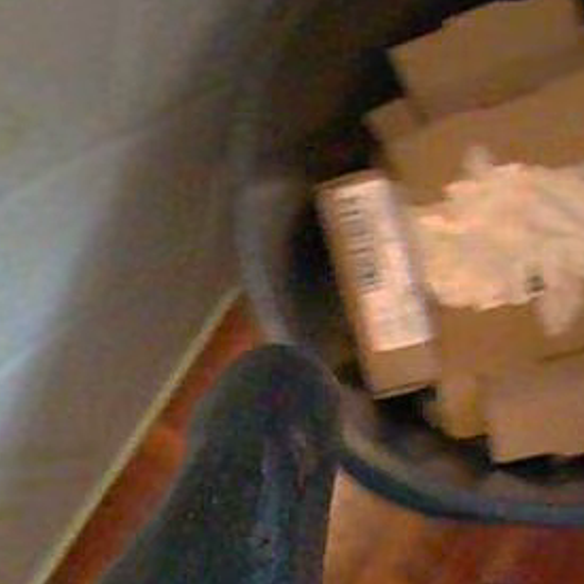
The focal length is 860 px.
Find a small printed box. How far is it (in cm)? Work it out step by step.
Pixel: (374, 279)
Endpoints: (353, 175), (411, 392)
Span in the image = sqrt((411 - 353)^2 + (392 - 175)^2) = 225 px
Physical span: about 12.4 cm
Depth = focal length * physical span / span in the image = 860 * 12.4 / 225 = 47.4 cm
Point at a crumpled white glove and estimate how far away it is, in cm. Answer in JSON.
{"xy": [557, 221], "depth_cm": 47.5}
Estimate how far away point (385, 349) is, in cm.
47.1
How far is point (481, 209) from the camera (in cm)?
47.8
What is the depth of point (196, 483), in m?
0.070
